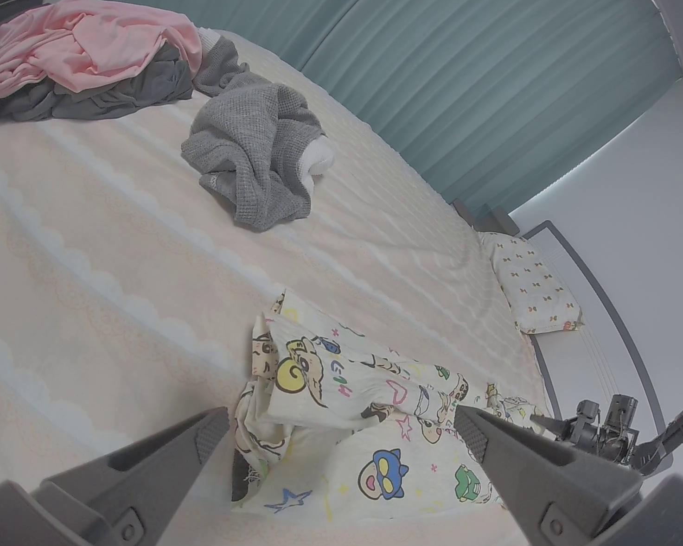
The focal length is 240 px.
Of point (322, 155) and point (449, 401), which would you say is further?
point (322, 155)

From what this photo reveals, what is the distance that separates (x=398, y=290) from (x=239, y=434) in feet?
0.906

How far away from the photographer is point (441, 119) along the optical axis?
1.235 metres

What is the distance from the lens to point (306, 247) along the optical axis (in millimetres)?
265

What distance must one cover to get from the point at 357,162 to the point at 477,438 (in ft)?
1.984

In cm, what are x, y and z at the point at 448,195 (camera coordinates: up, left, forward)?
(55.3, -74.8, 157.7)

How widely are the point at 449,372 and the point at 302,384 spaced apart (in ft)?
0.764

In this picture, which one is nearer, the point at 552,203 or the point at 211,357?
the point at 211,357

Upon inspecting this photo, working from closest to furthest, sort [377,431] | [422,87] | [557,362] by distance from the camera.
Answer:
[377,431]
[557,362]
[422,87]

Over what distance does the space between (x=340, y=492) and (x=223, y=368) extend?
11.2 centimetres

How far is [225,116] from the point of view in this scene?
0.627 feet

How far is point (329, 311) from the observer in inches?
9.16

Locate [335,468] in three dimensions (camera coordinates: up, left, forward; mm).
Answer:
(-124, 4, 124)

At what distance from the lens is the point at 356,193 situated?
1.463 ft

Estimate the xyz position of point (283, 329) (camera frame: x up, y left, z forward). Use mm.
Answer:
(-36, 37, 148)

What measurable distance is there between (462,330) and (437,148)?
1343 mm

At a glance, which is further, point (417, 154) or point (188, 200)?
point (417, 154)

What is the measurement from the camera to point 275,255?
228mm

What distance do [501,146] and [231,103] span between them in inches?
66.79

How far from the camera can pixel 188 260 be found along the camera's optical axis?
0.543 ft

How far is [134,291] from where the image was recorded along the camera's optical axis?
126mm

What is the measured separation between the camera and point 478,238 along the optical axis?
4.103 feet

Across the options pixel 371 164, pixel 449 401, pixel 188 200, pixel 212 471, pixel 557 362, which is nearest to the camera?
pixel 212 471
